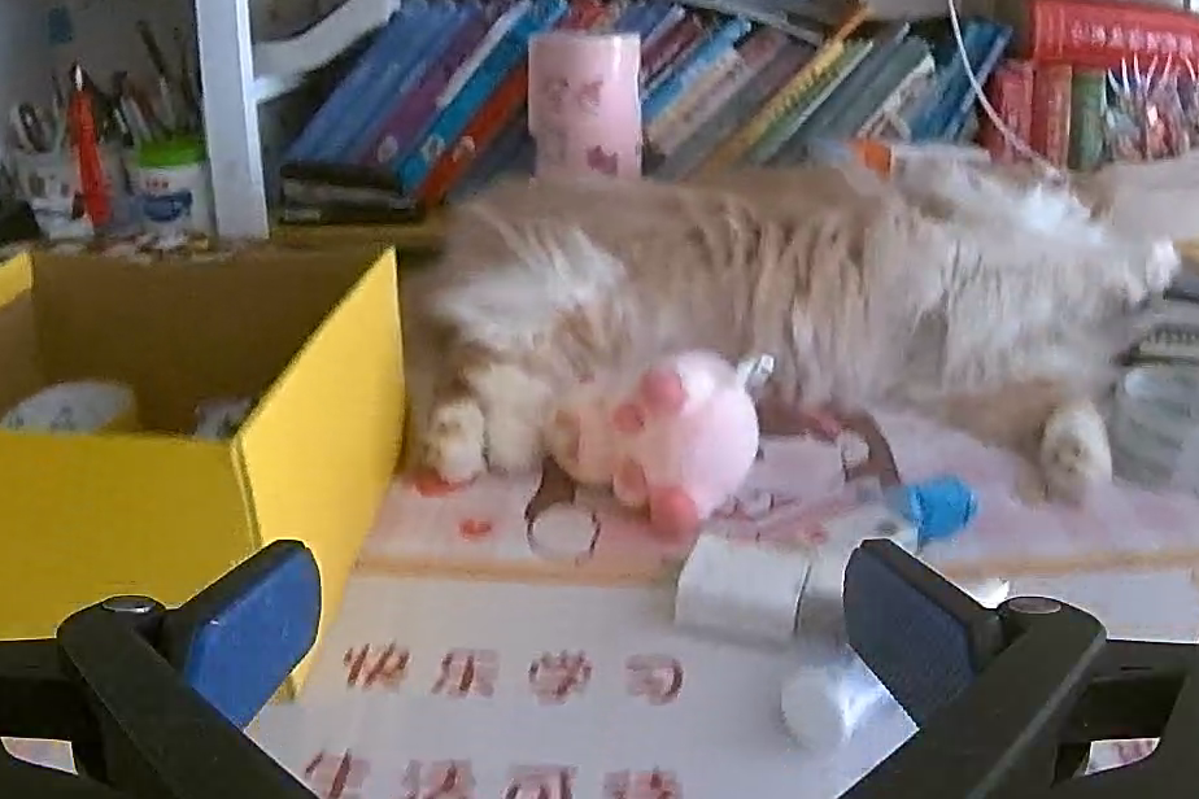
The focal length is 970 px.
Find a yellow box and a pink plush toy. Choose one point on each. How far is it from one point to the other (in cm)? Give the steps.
Yellow box: at (3, 528), depth ~ 31.6 cm
Pink plush toy: at (674, 446), depth ~ 44.0 cm
Difference in the image plane ~ 26.3 cm
Depth difference = 44.0 - 31.6 = 12.4 cm
Straight-line distance = sqrt(difference in the image plane**2 + depth difference**2) = sqrt(26.3**2 + 12.4**2) = 29.1 cm
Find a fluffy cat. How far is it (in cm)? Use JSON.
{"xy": [976, 300], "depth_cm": 54.1}
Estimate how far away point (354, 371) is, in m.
0.42
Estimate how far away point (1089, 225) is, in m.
0.57
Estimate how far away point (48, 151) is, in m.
0.91
